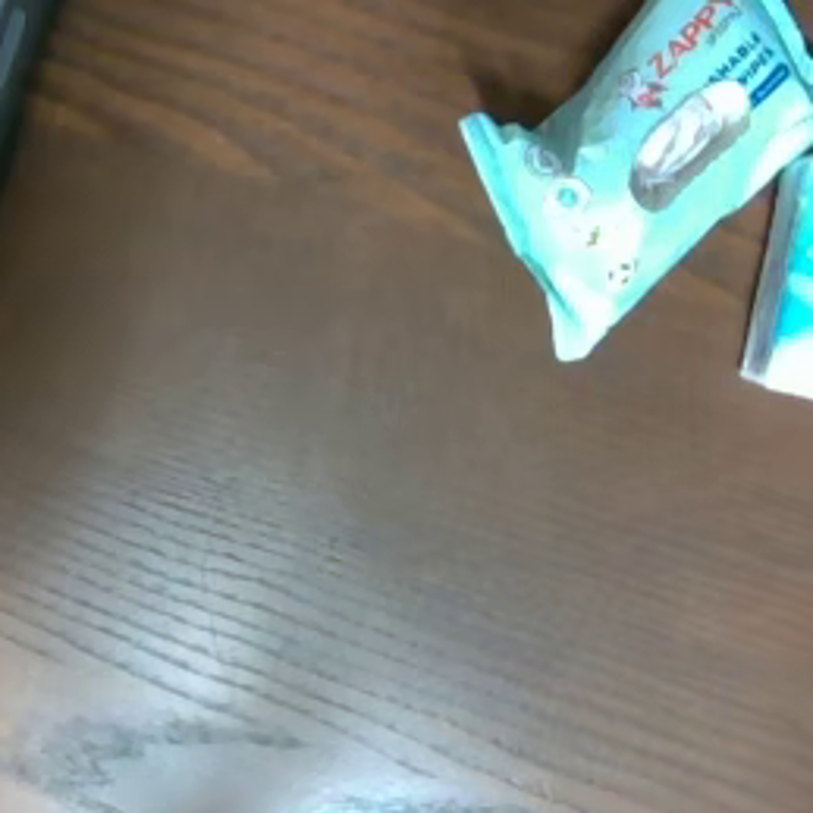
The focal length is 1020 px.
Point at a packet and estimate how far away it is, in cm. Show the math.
Pixel: (704, 105)
Edges: (511, 246), (799, 28)
Size in pixels = sqrt((799 - 511)^2 + (246 - 28)^2) = 361 px
True size ≈ 10.5 cm
Distance = focal length * true size / size in pixels = 1020 * 10.5 / 361 = 29.7 cm
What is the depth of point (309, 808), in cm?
35.3
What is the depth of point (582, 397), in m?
0.342
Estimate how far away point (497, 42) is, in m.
0.340
